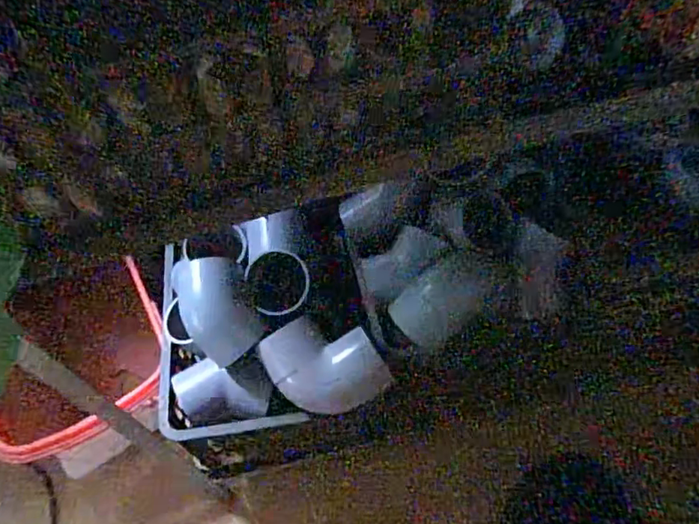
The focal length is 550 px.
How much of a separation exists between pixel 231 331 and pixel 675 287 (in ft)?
1.90

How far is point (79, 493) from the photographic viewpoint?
1.00 meters

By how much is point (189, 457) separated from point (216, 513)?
13.0 centimetres

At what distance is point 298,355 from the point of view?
75.2cm

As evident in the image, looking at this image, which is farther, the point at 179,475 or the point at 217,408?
the point at 179,475

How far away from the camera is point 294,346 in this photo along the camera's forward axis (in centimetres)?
75.4

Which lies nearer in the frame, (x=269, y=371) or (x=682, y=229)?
(x=682, y=229)

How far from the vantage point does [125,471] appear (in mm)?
1001

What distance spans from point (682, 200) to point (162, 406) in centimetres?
74.1

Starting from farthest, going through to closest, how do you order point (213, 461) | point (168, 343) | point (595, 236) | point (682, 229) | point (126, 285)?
point (126, 285), point (213, 461), point (168, 343), point (595, 236), point (682, 229)

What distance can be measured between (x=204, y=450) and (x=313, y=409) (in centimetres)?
30.7

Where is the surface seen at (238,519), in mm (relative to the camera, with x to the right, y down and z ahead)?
(-204, 474, 1005)

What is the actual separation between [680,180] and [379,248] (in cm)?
44.9

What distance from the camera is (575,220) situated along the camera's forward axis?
0.67 metres

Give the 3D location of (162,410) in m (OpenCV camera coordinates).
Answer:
(-0.286, 0.228, 0.839)

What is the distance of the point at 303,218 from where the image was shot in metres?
0.89

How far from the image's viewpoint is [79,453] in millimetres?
984

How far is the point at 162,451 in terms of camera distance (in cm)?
97.8

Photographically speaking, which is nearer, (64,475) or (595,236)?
(595,236)

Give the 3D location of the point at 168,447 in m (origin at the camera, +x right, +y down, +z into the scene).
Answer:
(-0.323, 0.330, 0.973)

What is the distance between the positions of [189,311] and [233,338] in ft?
0.26

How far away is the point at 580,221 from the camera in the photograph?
0.66 metres

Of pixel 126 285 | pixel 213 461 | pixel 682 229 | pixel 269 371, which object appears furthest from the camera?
pixel 126 285
